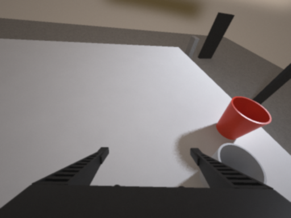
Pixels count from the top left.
| further back: the spot at pixel (x=245, y=162) or the spot at pixel (x=27, y=132) | the spot at pixel (x=27, y=132) |
| the cup at (x=238, y=162) camera depth | 8 in |
| straight-line distance the cup at (x=238, y=162) to the spot at pixel (x=130, y=95) | 11 in |
